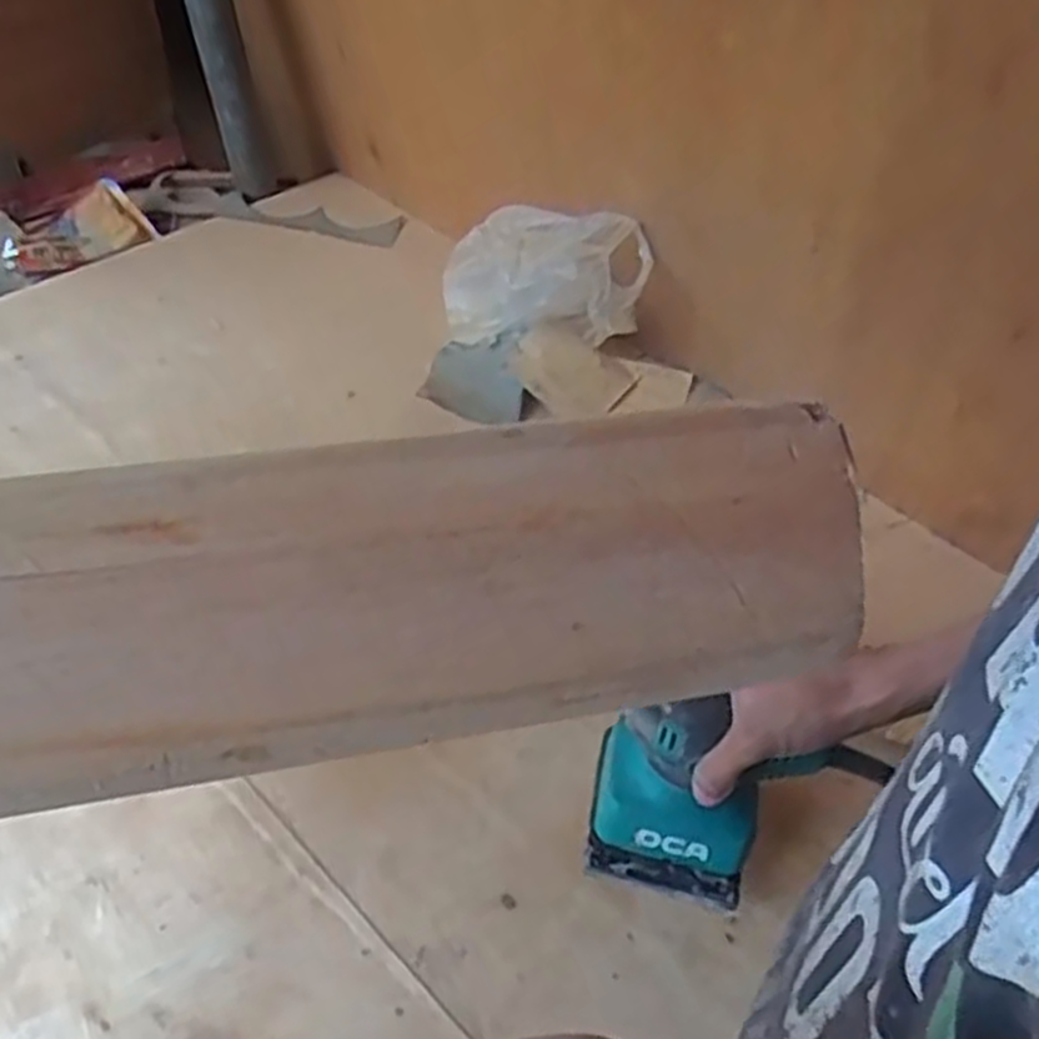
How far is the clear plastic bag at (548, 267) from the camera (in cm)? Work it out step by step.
Endpoints: (444, 271), (650, 271)
True size ≈ 20.2 cm
Apparent size = 650 − 444 = 206 px
Focal length ≈ 980 px
Distance = focal length × true size ÷ apparent size = 980 × 20.2 ÷ 206 = 96.1 cm
